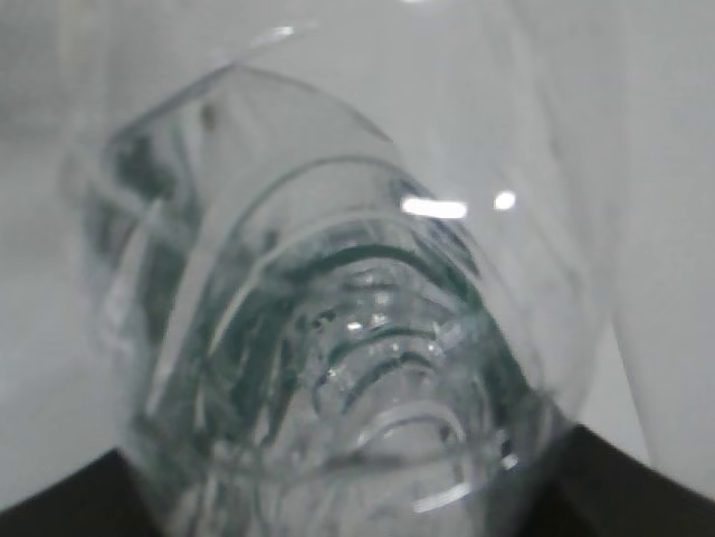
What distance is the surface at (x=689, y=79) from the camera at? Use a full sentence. The surface at (x=689, y=79) lies at roughly 14.8 inches from the camera.
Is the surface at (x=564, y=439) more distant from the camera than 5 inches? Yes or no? No.
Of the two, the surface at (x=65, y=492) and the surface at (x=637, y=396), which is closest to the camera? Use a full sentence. Looking at the surface at (x=65, y=492) and the surface at (x=637, y=396), the camera sits closer to the surface at (x=65, y=492).
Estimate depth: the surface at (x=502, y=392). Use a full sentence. The surface at (x=502, y=392) appears at a camera distance of 3.8 inches.
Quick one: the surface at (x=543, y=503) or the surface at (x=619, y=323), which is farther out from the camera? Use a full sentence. Of the surface at (x=619, y=323) and the surface at (x=543, y=503), the one with the larger depth is the surface at (x=619, y=323).
